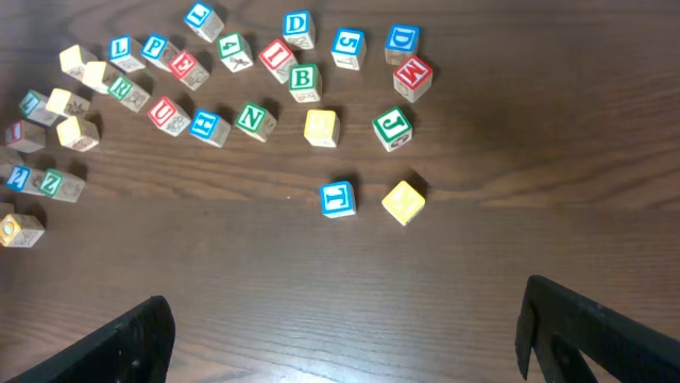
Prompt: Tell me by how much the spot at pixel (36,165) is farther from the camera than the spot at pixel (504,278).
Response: 5.5 in

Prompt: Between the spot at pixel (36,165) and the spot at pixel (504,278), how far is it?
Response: 23.4 in

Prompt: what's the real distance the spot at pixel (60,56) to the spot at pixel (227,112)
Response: 9.9 in

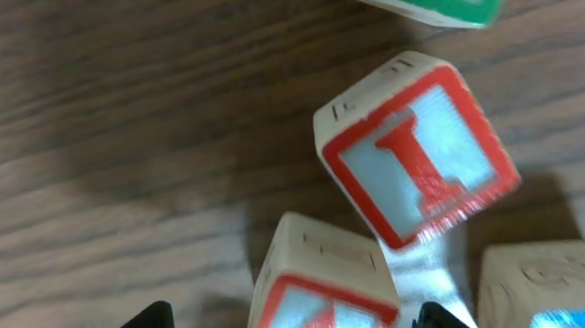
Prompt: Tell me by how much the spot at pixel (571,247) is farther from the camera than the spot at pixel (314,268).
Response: 0.9 in

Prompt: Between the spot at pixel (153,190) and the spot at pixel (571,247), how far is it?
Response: 4.6 in

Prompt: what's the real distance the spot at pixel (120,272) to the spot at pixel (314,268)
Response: 2.6 in

